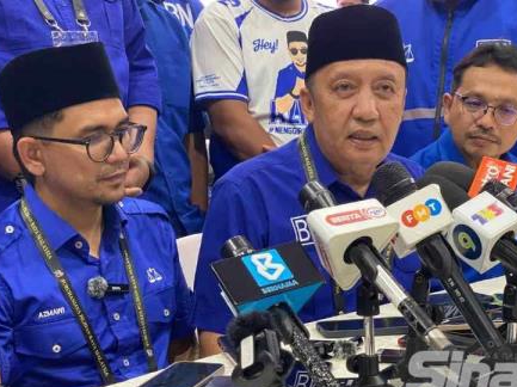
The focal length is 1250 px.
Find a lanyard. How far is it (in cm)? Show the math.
Position in the image: (75, 303)
Endpoints: (20, 198), (149, 370)
Size in the image = √((149 − 20)² + (370 − 198)²) = 215 px
Physical size ≈ 33.4 cm
Depth = focal length × physical size / size in the image = 1250 × 33.4 / 215 = 194.2 cm
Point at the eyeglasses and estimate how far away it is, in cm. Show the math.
Position in the image: (106, 141)
Endpoints: (31, 136), (143, 136)
Size in the image = 143 − 31 = 112 px
Physical size ≈ 18.6 cm
Depth = focal length × physical size / size in the image = 1250 × 18.6 / 112 = 207.6 cm
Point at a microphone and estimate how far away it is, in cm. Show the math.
Position in the image: (431, 241)
Endpoints: (386, 165), (496, 349)
Size in the image = √((496 − 386)² + (349 − 165)²) = 214 px
Physical size ≈ 24.7 cm
Depth = focal length × physical size / size in the image = 1250 × 24.7 / 214 = 144.3 cm
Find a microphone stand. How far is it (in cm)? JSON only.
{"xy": [375, 375], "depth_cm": 144.3}
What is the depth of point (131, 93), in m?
2.591
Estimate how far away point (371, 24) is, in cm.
208.7
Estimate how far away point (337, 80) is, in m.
2.098
